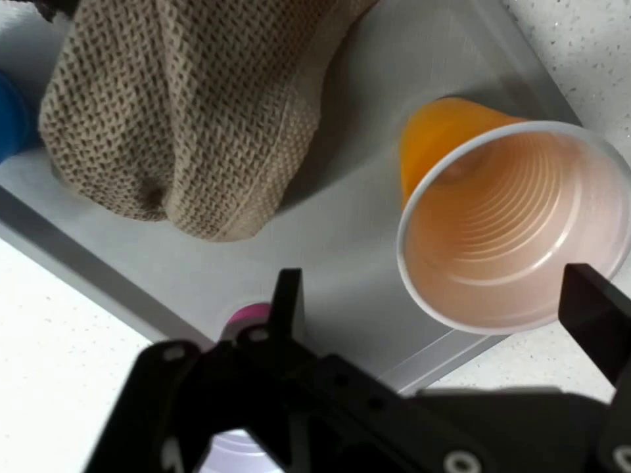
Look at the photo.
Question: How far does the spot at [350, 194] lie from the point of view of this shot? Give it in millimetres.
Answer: 304 millimetres, roughly.

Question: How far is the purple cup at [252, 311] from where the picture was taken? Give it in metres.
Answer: Around 0.346 metres.

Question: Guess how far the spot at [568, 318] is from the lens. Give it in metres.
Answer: Approximately 0.149 metres.

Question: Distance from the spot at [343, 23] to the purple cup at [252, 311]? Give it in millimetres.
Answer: About 202 millimetres apart.

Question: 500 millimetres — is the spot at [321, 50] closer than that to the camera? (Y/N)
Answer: Y

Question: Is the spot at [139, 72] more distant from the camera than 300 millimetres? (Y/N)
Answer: N

